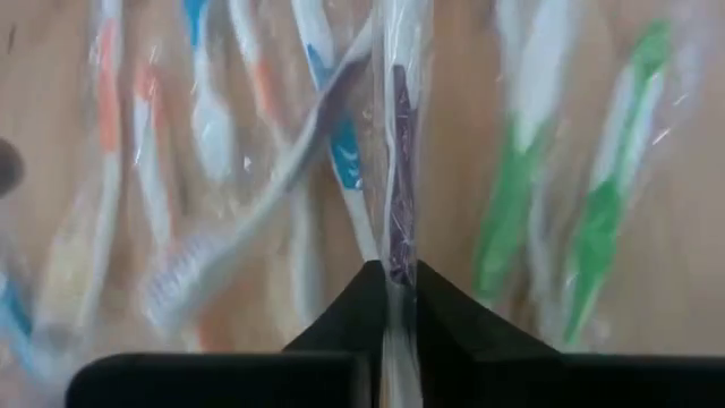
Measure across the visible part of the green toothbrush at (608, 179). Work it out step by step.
Real size: about 1.4 cm
Edge pixels: (592, 175), (630, 186)
Size in the image = sqrt((630 - 592)^2 + (186 - 175)^2) = 40 px
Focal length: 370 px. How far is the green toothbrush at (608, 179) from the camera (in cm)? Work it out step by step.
Depth = focal length * real size / size in the image = 370 * 1.4 / 40 = 12.9 cm
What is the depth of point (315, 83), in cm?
14.6
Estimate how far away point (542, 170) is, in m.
0.13
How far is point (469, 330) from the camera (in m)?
0.07
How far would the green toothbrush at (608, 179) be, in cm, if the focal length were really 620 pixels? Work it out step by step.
Depth = focal length * real size / size in the image = 620 * 1.4 / 40 = 21.7 cm
